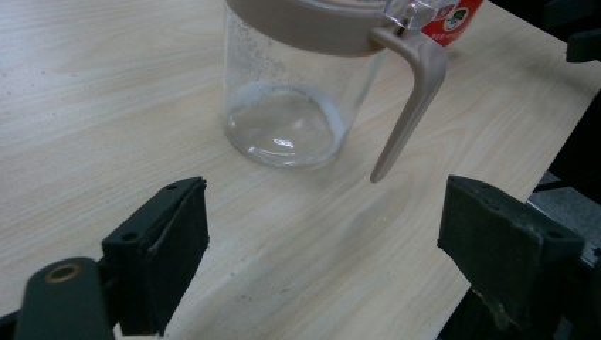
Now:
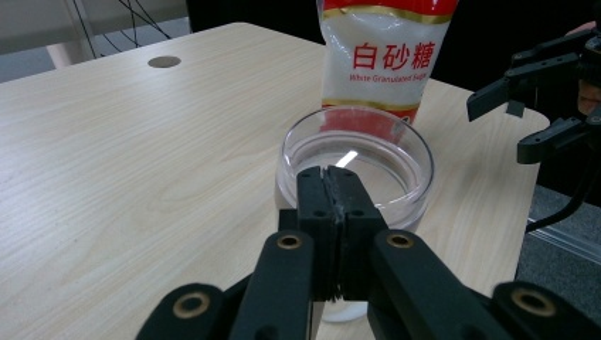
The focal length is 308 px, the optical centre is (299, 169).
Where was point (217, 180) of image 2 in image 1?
hidden
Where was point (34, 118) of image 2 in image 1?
out of view
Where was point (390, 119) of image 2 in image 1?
out of view
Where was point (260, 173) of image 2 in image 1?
hidden
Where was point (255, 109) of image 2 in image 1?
out of view
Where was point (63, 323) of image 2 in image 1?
[55, 104]
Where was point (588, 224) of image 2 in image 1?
[586, 216]
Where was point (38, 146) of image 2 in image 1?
out of view
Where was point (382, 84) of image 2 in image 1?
out of view
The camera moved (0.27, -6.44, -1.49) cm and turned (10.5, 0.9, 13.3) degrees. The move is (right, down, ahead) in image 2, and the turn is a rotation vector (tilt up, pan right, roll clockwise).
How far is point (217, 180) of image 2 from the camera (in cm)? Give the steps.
In image 1: hidden, so can't triangulate
Depth by eye ≈ 28.1 cm
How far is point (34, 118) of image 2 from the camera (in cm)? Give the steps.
In image 1: out of view, so can't triangulate
Depth by eye ≈ 33.9 cm
